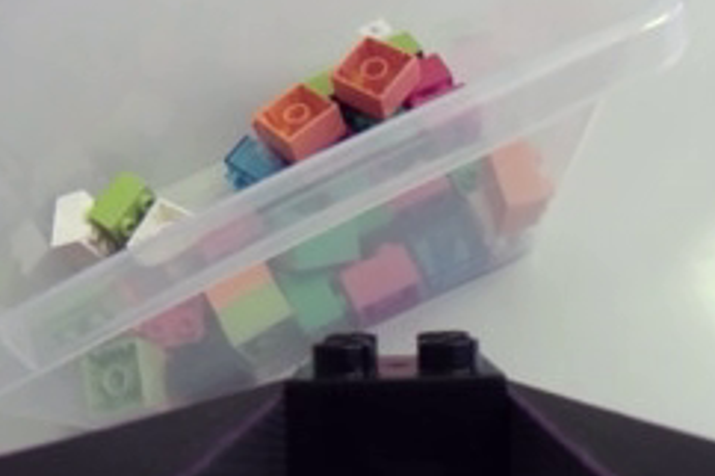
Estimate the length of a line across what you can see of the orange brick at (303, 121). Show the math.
Real span ≈ 3.9 cm
Edges: (269, 146), (331, 101)
Span in the image = √((331 − 269)² + (146 − 101)²) = 77 px
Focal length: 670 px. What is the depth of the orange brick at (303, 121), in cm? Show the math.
Distance from the camera = focal length × real span / span in the image = 670 × 3.9 / 77 = 33.9 cm
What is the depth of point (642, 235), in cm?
33.0
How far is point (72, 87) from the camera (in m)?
0.294
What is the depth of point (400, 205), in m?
0.207
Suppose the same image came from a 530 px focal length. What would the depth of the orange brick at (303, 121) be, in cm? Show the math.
Distance from the camera = focal length × real span / span in the image = 530 × 3.9 / 77 = 26.8 cm
